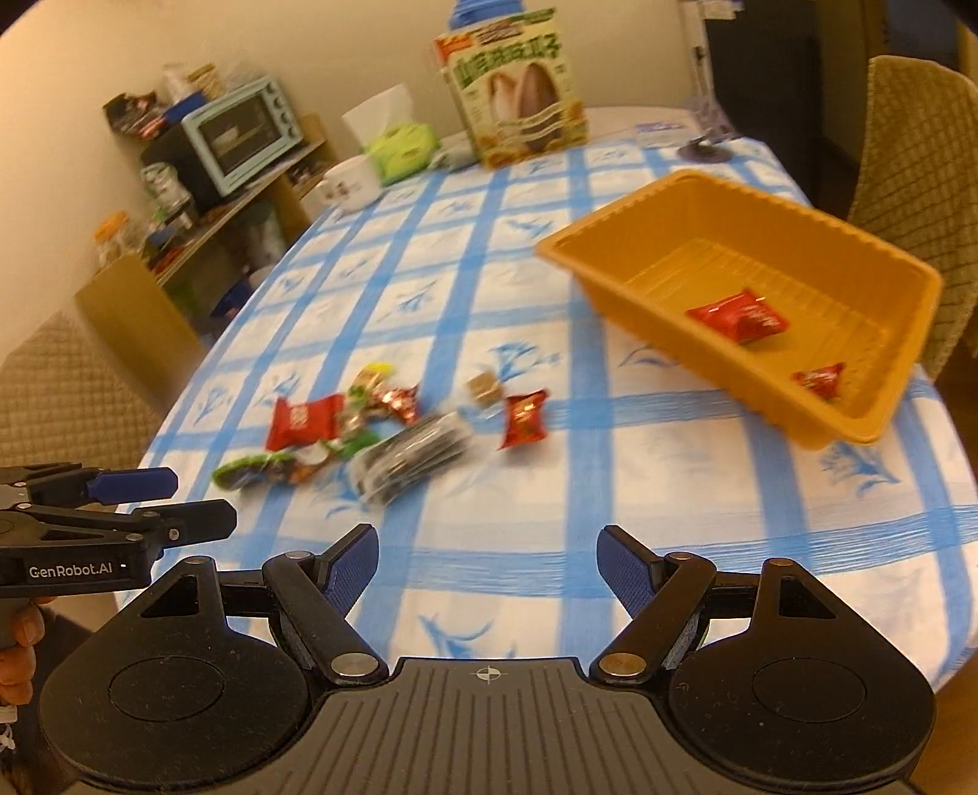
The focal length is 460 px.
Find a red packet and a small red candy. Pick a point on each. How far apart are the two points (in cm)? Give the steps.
Red packet: at (302, 419), depth ≈ 34.6 cm
Small red candy: at (523, 417), depth ≈ 29.3 cm
Difference across the image ≈ 17.2 cm
Depth difference = 34.6 − 29.3 = 5.3 cm
Distance = √(difference across the image² + depth difference²) = √(17.2² + 5.3²) = 18.0 cm
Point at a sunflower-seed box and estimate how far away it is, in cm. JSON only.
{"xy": [519, 92], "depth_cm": 56.4}
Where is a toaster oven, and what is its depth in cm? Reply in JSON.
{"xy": [241, 131], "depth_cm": 106.3}
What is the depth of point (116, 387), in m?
0.835
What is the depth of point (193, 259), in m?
1.241
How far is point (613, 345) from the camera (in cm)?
33.7
